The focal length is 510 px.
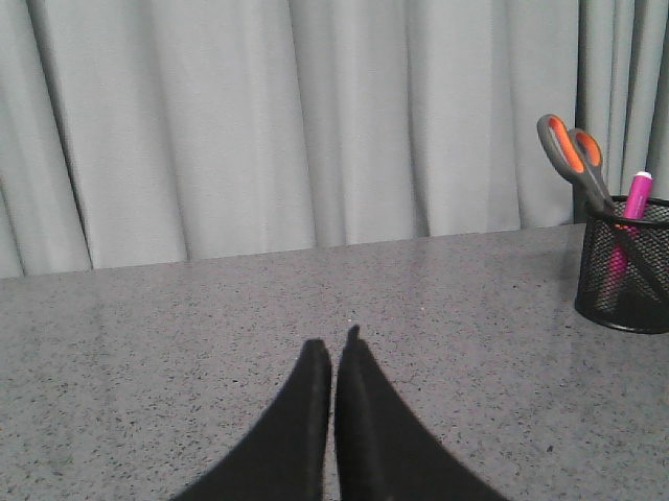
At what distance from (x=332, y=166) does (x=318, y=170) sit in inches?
0.75

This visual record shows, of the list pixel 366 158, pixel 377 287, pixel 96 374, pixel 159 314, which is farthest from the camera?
pixel 366 158

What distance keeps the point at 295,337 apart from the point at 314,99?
0.311 m

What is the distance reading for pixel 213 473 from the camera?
0.065 meters

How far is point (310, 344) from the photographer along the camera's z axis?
0.354 ft

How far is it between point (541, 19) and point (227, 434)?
60.7 cm

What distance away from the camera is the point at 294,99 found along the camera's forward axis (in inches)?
23.13

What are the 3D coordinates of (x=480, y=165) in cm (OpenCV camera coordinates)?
(18.5, -8.2, 65.9)

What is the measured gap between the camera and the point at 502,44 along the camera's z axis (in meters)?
0.613

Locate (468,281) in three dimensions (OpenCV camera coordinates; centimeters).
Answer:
(13.9, 5.4, 53.7)

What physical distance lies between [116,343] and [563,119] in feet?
1.986

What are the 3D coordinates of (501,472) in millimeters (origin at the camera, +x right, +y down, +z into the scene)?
(92, 134, 287)

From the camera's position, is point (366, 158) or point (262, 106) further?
point (366, 158)

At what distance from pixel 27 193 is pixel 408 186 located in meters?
0.441

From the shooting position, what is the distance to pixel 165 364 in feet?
1.319

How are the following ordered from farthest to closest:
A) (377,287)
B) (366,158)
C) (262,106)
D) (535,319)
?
(366,158), (262,106), (377,287), (535,319)

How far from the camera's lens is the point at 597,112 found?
0.690 m

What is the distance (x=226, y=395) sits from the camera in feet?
1.188

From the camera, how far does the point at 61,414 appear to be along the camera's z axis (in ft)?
1.139

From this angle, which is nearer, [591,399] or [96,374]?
[591,399]

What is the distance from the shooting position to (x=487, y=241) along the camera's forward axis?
2.147ft

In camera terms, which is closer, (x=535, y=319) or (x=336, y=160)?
(x=535, y=319)

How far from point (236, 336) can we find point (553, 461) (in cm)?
25.7
